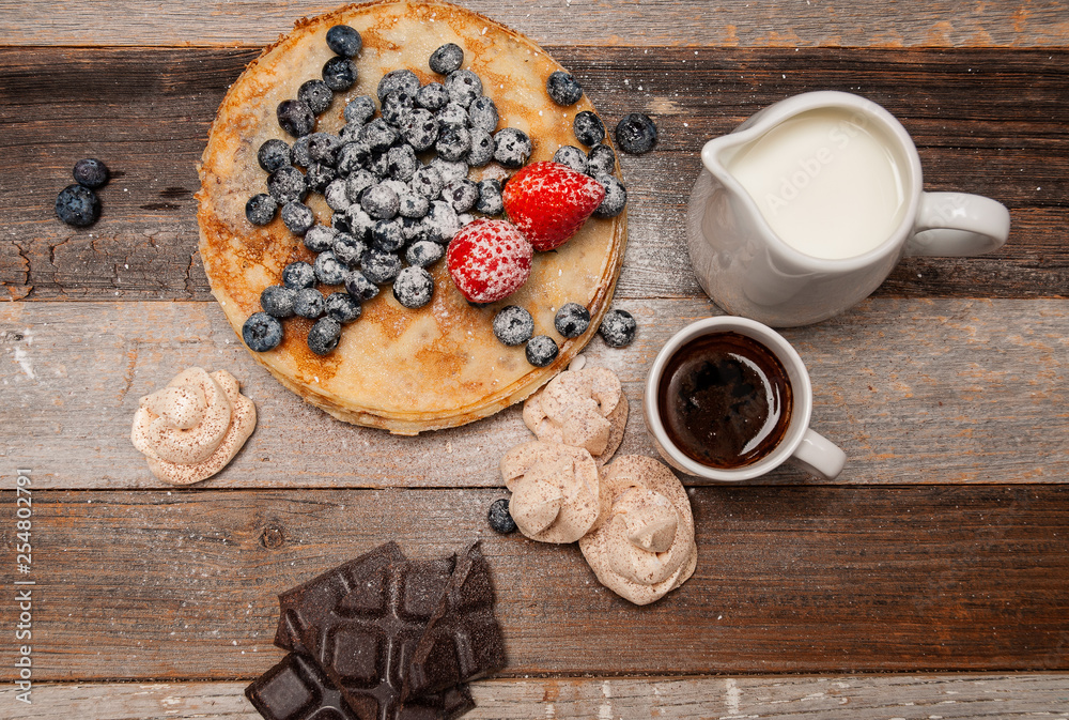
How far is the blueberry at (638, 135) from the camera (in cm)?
66.2
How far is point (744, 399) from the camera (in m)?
0.61
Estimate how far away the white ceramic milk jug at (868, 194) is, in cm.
58.6
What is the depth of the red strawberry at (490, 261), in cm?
60.4
